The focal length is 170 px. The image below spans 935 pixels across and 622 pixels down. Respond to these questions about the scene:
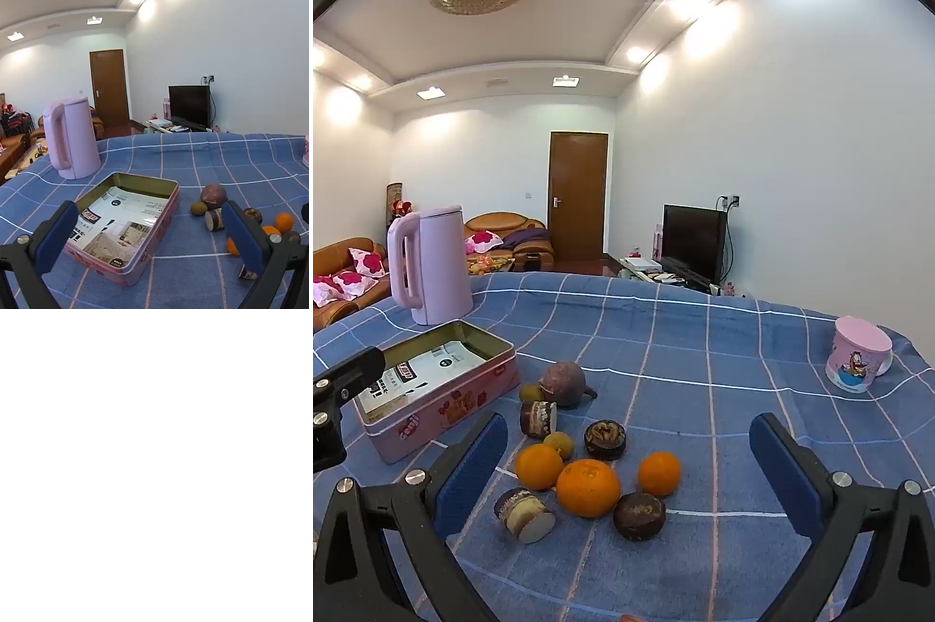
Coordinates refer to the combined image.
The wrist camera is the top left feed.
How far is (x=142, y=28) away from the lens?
2.781m

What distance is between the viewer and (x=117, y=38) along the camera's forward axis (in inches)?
145.68

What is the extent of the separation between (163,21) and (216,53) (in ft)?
4.216

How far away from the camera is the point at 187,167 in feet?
1.507

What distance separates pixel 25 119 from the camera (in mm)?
3053

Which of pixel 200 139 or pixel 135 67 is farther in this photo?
pixel 135 67

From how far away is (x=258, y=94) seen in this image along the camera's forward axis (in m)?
1.201

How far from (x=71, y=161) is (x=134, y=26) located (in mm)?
3933

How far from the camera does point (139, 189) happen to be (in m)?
0.362

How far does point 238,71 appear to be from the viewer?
1315 mm

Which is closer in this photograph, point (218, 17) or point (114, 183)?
point (114, 183)

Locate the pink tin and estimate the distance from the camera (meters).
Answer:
(125,224), 0.280 meters

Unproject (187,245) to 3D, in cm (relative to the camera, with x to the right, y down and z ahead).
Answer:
(4.9, 13.4, 22.7)

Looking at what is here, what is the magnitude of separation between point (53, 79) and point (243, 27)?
3.990 m

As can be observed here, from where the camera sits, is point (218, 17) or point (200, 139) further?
point (218, 17)

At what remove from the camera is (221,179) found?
0.388 m

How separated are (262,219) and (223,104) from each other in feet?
5.184

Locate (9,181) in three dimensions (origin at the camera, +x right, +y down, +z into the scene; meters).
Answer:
(-0.403, 0.078, 0.357)
